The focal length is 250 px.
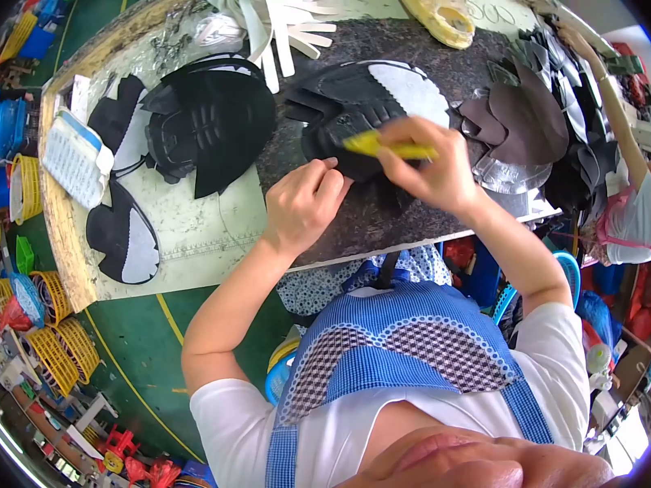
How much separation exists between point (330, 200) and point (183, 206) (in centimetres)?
24.7

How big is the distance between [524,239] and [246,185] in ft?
1.266

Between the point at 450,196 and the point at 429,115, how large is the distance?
13.3 cm

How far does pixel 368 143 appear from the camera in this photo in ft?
0.898

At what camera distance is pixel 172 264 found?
0.372 metres

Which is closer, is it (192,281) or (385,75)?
(385,75)

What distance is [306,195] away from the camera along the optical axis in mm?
254

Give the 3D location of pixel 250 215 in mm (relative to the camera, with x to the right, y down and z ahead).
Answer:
(-111, -41, 357)

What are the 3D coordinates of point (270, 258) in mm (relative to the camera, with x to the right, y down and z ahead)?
(-67, 18, 301)

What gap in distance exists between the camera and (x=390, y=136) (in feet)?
0.779

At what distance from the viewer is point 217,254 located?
0.370m

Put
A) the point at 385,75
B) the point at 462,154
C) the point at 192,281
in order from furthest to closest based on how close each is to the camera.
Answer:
the point at 192,281
the point at 385,75
the point at 462,154

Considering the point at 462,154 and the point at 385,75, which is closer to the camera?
the point at 462,154

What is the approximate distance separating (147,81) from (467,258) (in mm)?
1103

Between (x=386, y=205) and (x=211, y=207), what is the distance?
259 mm

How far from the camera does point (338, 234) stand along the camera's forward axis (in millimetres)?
346

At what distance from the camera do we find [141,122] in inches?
11.49

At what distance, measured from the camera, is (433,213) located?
0.341 metres

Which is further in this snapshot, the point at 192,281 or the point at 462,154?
the point at 192,281

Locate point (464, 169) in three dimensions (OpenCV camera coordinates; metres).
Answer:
(0.142, -0.075, 0.220)

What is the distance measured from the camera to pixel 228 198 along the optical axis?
35.0 centimetres

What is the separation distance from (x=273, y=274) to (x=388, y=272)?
0.698 ft

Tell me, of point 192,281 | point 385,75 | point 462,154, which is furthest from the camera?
point 192,281
